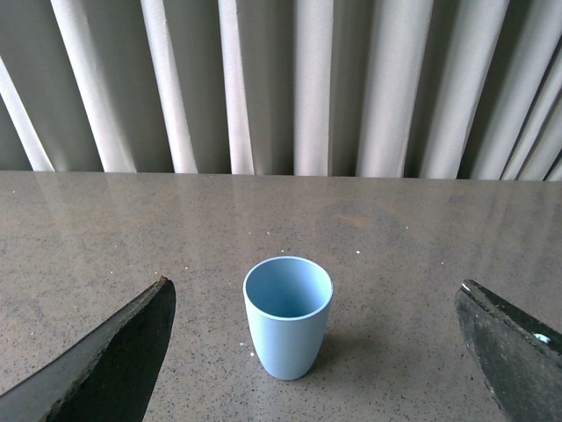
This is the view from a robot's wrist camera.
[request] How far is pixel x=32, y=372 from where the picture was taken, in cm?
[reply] 34.7 cm
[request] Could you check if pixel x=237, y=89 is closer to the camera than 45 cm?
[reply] No
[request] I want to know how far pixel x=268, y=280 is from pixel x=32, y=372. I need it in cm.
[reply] 25.5 cm
